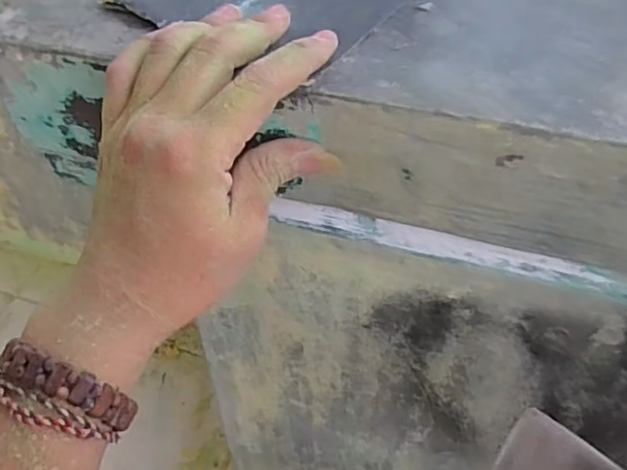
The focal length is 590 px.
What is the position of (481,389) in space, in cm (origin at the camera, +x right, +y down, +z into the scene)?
(12.2, 11.2, 44.1)

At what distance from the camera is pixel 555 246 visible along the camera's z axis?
263mm

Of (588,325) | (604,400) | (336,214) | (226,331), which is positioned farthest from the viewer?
(226,331)

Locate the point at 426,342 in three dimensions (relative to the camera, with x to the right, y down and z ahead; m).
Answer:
(0.079, 0.075, 0.421)

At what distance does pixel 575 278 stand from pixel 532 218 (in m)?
0.047

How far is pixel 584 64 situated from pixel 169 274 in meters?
0.191

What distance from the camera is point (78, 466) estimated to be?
221 millimetres

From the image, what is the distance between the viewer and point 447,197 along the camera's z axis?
10.32 inches

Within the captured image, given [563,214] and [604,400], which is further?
[604,400]

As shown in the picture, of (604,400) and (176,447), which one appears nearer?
(604,400)

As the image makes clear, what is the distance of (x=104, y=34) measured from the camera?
0.896ft

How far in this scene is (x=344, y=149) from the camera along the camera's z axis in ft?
0.842

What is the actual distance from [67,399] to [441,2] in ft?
0.796

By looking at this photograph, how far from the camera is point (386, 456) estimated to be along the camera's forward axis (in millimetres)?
574

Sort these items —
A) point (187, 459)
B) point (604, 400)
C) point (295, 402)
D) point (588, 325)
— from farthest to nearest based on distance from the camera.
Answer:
point (187, 459) → point (295, 402) → point (604, 400) → point (588, 325)

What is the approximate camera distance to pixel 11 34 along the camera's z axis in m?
0.273

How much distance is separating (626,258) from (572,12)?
11.8 centimetres

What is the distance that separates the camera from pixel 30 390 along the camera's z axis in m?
0.212

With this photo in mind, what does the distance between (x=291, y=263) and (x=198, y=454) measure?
78.0 cm

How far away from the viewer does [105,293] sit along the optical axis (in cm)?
22.3

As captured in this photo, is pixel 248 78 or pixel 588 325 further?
pixel 588 325

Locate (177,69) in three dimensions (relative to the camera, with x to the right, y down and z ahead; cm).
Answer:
(-5.4, -6.7, 23.1)

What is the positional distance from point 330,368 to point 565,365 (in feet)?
0.583
